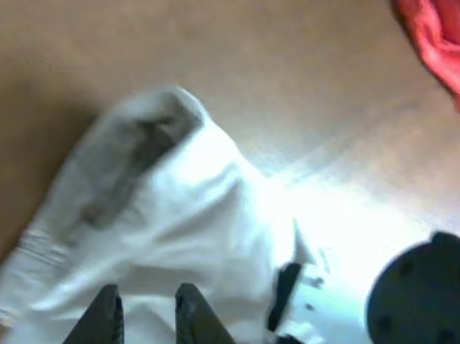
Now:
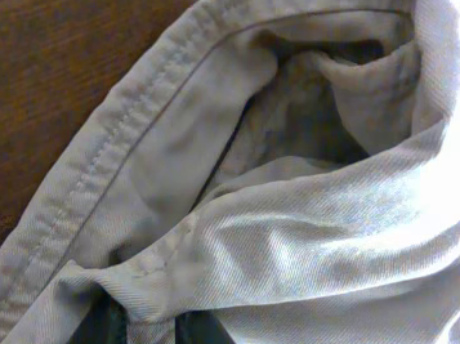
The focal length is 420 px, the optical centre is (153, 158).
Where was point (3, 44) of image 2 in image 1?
[23, 142]
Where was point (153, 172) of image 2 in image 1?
[85, 181]
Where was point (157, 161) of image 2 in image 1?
[86, 177]
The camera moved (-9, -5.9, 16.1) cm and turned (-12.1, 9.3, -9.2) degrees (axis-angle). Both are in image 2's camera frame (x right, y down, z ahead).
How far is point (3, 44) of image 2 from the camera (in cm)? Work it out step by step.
In image 1: (23, 142)
Lens distortion: small
Corrected for the turn = (23, 142) rotated by (12.1, -9.3, 9.2) degrees = (-51, 18)
Disparity in x = -51 − 3 = -54 px
Pixels from centre = -51 − 153 = -204 px
Depth = (focal length × move right − pixels from centre × move ahead) / disparity = (420 × (-9) − (-204) × 16.1) / (-54) = (-3780 − (-3284.4)) / (-54) = -495.6 / (-54) = 9.2 cm
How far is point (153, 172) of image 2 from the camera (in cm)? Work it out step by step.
In image 1: (85, 181)
Lens distortion: small
Corrected for the turn = (85, 181) rotated by (12.1, -9.3, 9.2) degrees = (15, 73)
Disparity in x = 15 − 153 = -138 px
Pixels from centre = 15 − 153 = -138 px
Depth = (focal length × move right − pixels from centre × move ahead) / disparity = (420 × (-9) − (-138) × 16.1) / (-138) = (-3780 − (-2221.8)) / (-138) = -1558.2 / (-138) = 11.3 cm
